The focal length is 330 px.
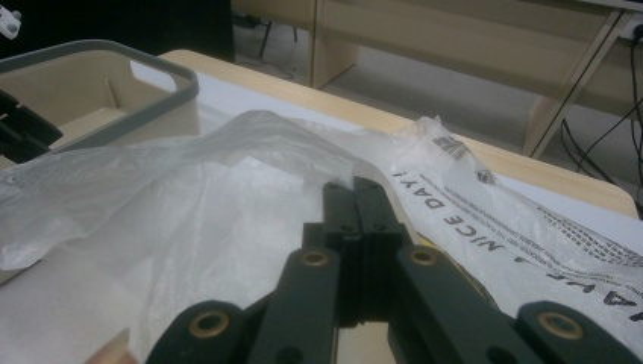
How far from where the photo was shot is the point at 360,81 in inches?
84.64

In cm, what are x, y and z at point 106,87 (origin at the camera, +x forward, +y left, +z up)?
(43.7, 28.6, 12.7)

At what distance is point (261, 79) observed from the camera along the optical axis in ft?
1.940

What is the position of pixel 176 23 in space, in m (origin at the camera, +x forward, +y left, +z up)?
(1.028, 0.453, 0.497)

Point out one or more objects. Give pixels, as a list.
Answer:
- clear plastic bag [175,182]

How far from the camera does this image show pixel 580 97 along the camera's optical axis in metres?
1.338

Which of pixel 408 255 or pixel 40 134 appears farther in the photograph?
pixel 40 134

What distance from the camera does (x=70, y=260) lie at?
0.891ft

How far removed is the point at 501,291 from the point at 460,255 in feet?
0.140

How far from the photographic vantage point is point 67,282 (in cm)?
25.7

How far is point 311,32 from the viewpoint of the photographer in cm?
174.1

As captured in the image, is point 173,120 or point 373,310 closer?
point 373,310

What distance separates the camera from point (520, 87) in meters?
1.430

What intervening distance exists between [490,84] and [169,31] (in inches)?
81.69

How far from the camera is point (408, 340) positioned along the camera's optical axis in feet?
0.216

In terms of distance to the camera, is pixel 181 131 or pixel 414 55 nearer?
pixel 181 131

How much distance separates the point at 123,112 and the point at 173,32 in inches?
28.70

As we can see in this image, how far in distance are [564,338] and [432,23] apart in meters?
1.640
